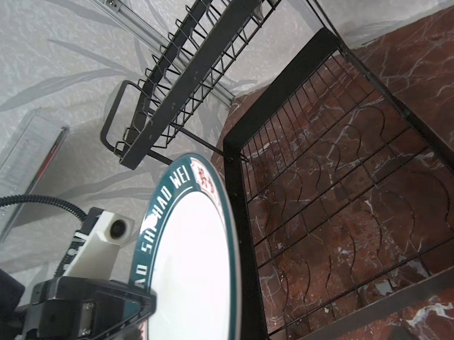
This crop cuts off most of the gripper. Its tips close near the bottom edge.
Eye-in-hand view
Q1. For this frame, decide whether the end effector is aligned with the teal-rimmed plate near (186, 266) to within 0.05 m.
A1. no

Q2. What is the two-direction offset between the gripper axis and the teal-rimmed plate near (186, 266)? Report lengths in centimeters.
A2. To line the gripper up with the teal-rimmed plate near (186, 266) in its own frame, it should move 6.1 cm to the left and 5.1 cm down.

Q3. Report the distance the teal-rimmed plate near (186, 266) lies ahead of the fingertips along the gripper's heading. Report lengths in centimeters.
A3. For the fingertips to be even with the teal-rimmed plate near (186, 266), the arm must advance 9.1 cm.

